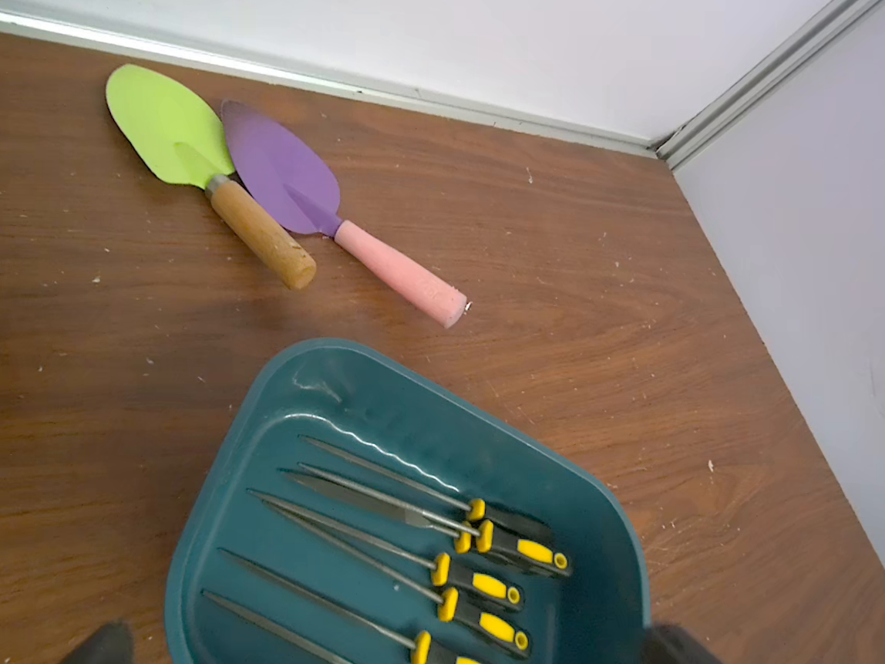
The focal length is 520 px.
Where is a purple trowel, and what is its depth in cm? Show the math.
Position in the image: (290, 180)
Edges: (221, 115), (429, 315)
Apparent span = √((429 − 221)² + (315 − 115)²) = 289 px
Real span ≈ 19.6 cm
Depth = focal length × real span / apparent span = 520 × 19.6 / 289 = 35.3 cm
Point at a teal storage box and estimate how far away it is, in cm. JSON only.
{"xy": [331, 392], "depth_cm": 29.5}
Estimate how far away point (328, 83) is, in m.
0.45
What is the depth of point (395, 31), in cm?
44.7
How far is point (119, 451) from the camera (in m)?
0.26
